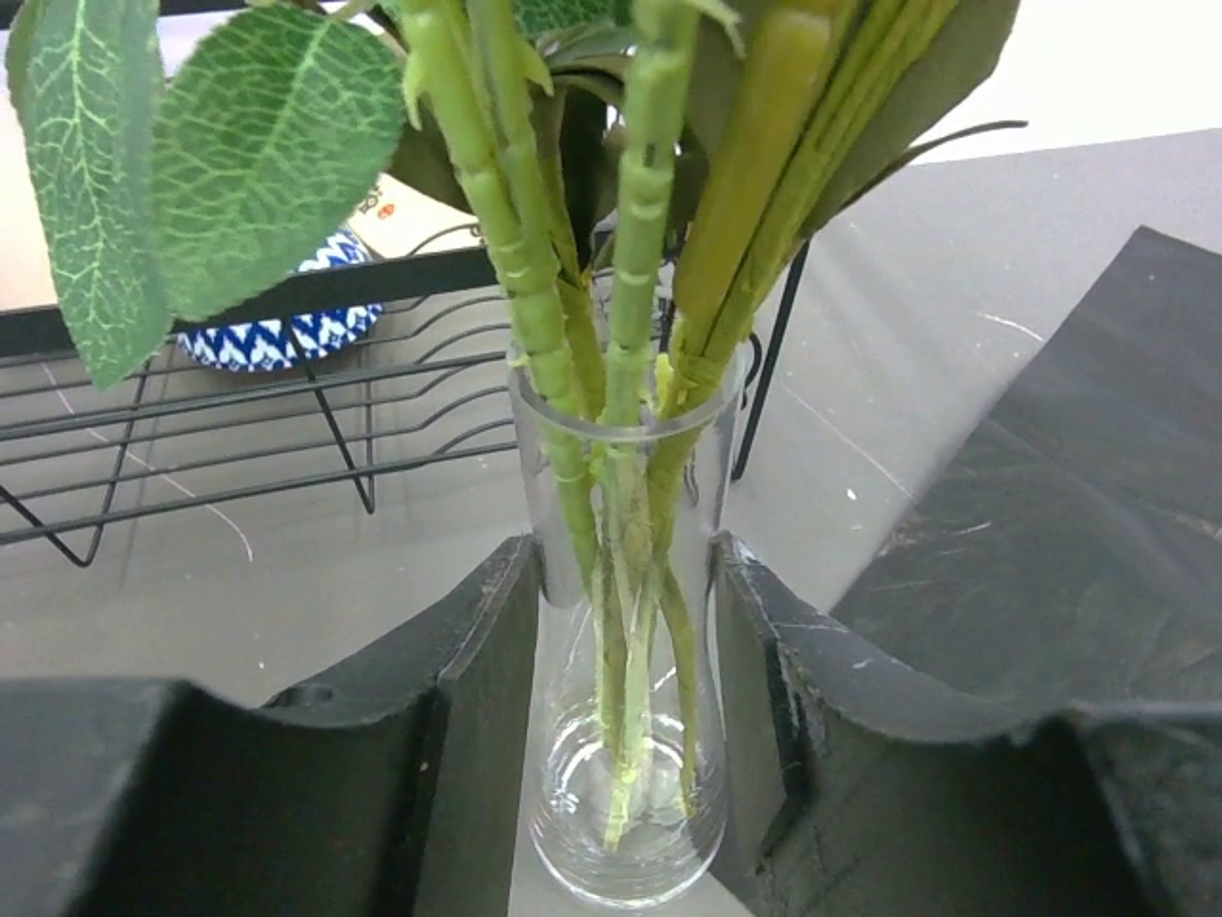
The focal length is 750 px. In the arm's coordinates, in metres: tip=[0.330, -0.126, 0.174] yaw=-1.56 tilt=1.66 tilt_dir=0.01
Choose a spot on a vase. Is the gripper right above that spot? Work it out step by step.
Vase: pixel (638, 860)
Where the gripper would land: (629, 829)
Gap right in the picture ≈ 0.003 m
Gap up in the picture ≈ -0.013 m
Picture right, in the arm's axes = (cos(yaw), sin(yaw)) = (cos(-1.56), sin(-1.56)) = (0.011, -1.000)
Picture up, in the arm's axes = (-sin(yaw), cos(yaw)) = (1.000, 0.011)
Move = gap right × picture right + gap up × picture up = 0.003 × (0.011, -1.000) + (-0.013) × (1.000, 0.011) = (-0.013, -0.003) m
New position = tip + move = (0.330, -0.126) + (-0.013, -0.003) = (0.317, -0.129) m
Distance to move = √((-0.013)² + (-0.003)²) = 0.013 m
Lined up (within 0.02 m)? 0.013 < 0.02, so yes
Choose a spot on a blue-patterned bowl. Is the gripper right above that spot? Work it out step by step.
Blue-patterned bowl: pixel (252, 344)
Where the gripper would land: (629, 829)
Gap right in the picture ≈ -0.195 m
Gap up in the picture ≈ 0.218 m
Picture right, in the arm's axes = (cos(yaw), sin(yaw)) = (cos(-1.56), sin(-1.56)) = (0.011, -1.000)
Picture up, in the arm's axes = (-sin(yaw), cos(yaw)) = (1.000, 0.011)
Move = gap right × picture right + gap up × picture up = -0.195 × (0.011, -1.000) + 0.218 × (1.000, 0.011) = (0.216, 0.197) m
New position = tip + move = (0.330, -0.126) + (0.216, 0.197) = (0.546, 0.071) m
Distance to move = √(0.216² + 0.197²) = 0.292 m
Lined up (within 0.02 m)? 0.292 ≥ 0.02, so no
